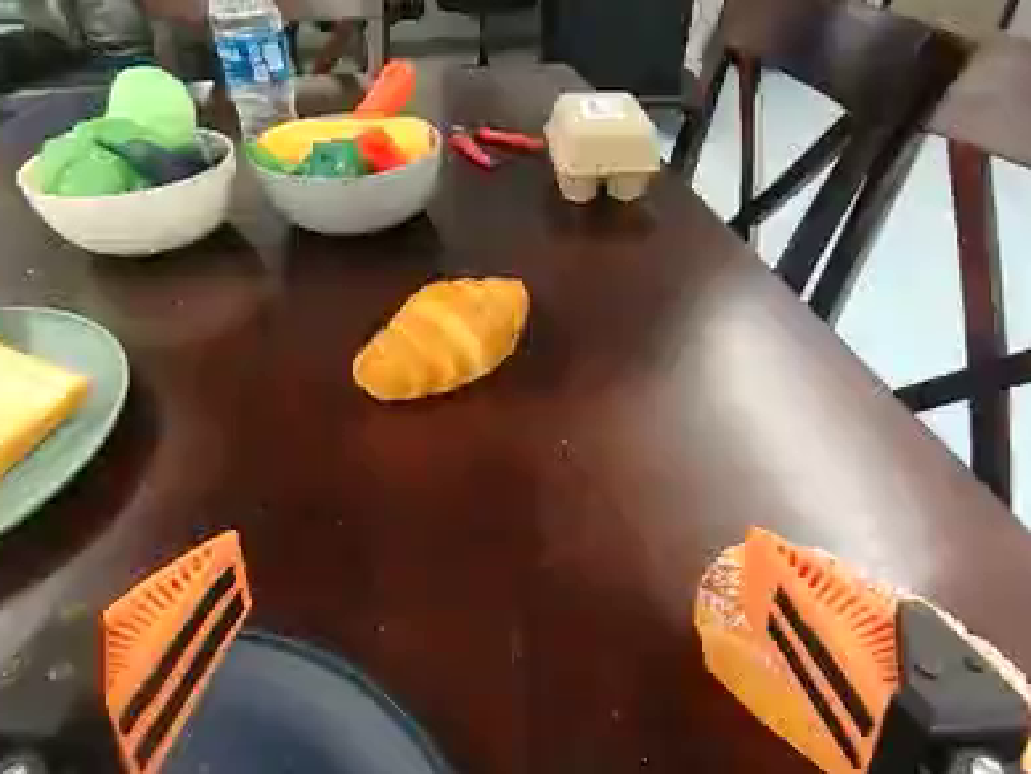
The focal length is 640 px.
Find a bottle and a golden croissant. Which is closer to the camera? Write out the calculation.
Bottle: at (247, 27), depth ≈ 48.7 cm
Golden croissant: at (454, 330), depth ≈ 37.5 cm
Depths: 37.5 < 48.7
Answer: golden croissant
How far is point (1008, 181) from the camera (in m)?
2.443
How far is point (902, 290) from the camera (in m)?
1.773
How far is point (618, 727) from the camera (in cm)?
22.9
